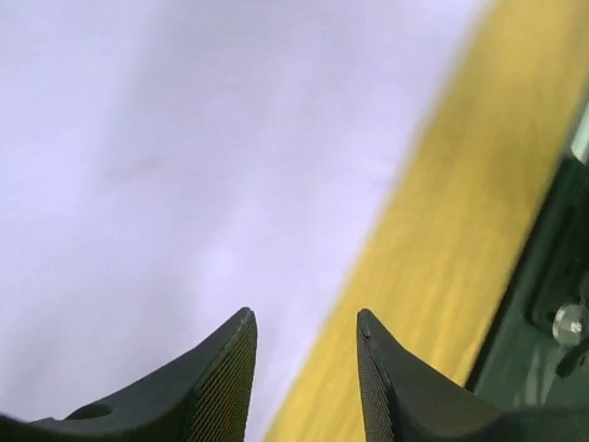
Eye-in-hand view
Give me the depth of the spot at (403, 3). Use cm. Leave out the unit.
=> 25
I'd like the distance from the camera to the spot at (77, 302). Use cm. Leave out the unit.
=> 20
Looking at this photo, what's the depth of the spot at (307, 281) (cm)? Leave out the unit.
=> 24
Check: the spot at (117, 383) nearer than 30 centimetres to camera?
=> Yes.
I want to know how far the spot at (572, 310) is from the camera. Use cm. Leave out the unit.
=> 31
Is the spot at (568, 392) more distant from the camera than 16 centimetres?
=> Yes.
